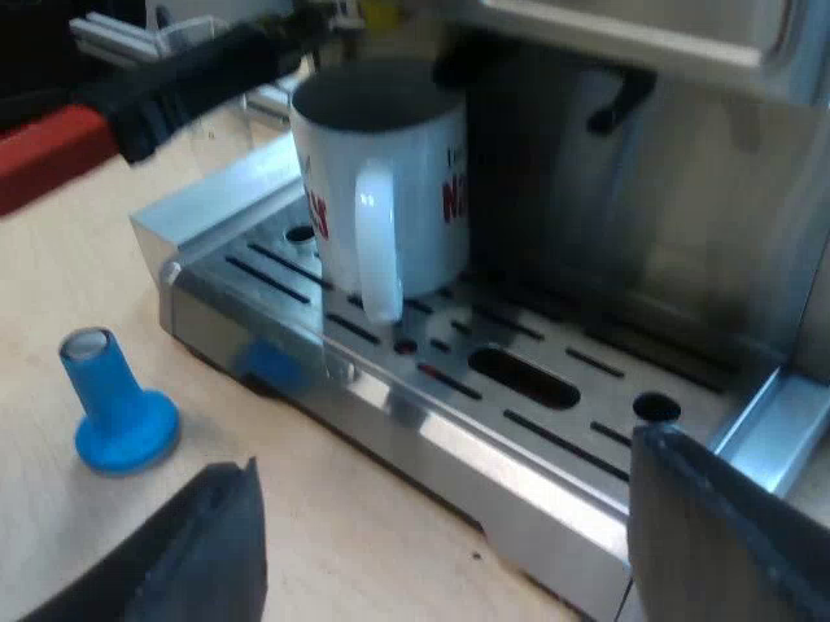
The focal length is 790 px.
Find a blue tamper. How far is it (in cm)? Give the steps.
Location: (114, 402)
Edges: (110, 330), (134, 472)
Size in pixels = sqrt((134 - 110)^2 + (472 - 330)^2) = 144 px
Real size: about 7.2 cm
Distance from the camera = focal length * real size / size in pixels = 790 * 7.2 / 144 = 39.5 cm
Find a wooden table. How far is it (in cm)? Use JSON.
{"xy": [78, 518], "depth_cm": 37.8}
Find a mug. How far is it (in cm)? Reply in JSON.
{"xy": [389, 180], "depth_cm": 33.2}
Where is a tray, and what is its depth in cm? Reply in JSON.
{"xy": [519, 389], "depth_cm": 35.8}
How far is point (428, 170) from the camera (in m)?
0.35
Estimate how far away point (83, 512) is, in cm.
38.0
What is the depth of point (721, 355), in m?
0.35
